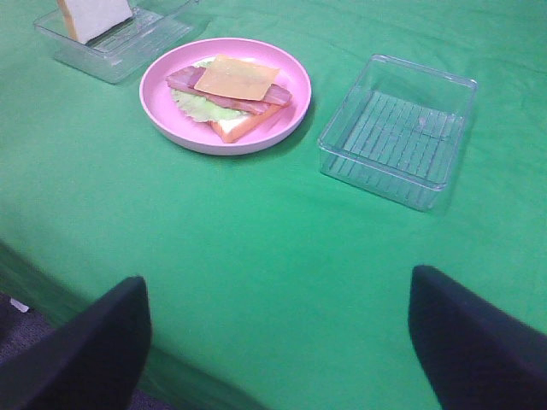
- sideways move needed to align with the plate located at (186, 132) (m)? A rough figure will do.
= 0.09 to the left
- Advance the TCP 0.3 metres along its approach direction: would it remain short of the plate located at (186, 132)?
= Yes
